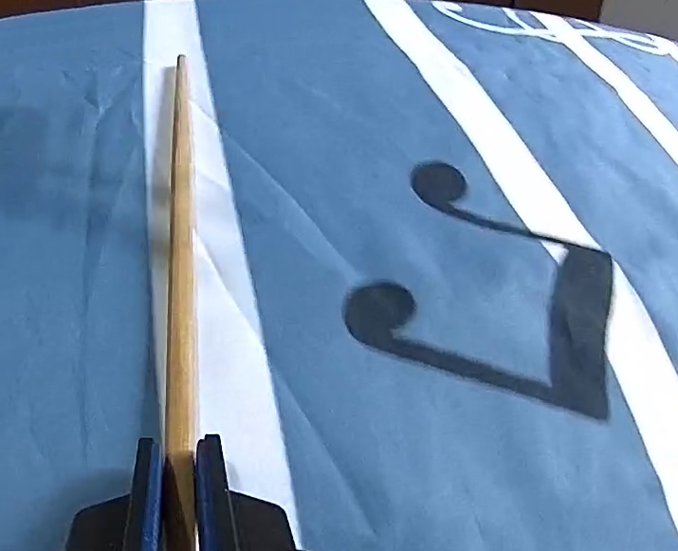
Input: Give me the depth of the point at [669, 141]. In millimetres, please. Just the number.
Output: 286
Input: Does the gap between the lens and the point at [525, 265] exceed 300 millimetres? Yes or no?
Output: no
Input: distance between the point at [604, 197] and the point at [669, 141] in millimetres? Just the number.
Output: 102
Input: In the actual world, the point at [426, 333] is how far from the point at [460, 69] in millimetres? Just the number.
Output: 180
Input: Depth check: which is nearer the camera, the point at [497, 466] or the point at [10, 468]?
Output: point at [10, 468]
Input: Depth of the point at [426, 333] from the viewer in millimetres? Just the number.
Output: 166
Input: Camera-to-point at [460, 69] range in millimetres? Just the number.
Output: 291
